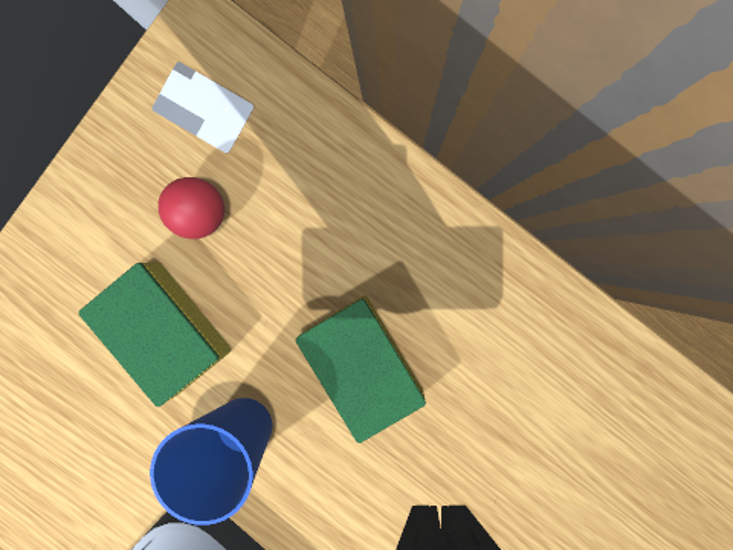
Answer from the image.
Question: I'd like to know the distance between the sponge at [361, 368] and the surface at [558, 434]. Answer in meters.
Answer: ~0.212 meters

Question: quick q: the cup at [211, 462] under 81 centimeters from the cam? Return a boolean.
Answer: true

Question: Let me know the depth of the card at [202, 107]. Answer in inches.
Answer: ~17.9 inches

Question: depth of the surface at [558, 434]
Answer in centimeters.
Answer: ~44.9 centimeters

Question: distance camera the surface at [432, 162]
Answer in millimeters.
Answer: ~444 millimeters

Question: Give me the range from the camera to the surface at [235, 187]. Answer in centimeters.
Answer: ~45.8 centimeters

